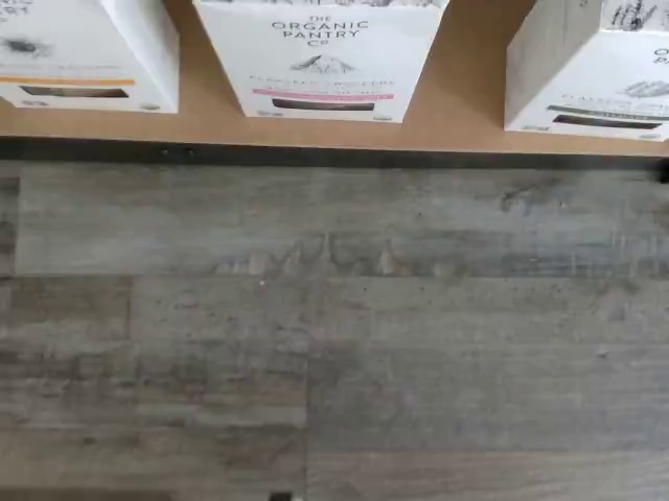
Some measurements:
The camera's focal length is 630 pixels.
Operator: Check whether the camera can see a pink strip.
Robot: Yep
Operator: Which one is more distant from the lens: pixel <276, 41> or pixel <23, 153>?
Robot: pixel <23, 153>
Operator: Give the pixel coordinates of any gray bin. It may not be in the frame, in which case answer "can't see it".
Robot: can't see it
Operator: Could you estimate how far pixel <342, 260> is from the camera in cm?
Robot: 53.7
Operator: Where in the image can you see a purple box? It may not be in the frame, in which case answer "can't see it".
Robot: can't see it
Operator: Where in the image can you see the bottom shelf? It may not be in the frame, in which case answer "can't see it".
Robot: <470, 104>
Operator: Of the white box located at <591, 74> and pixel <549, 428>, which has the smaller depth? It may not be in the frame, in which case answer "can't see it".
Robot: white box located at <591, 74>
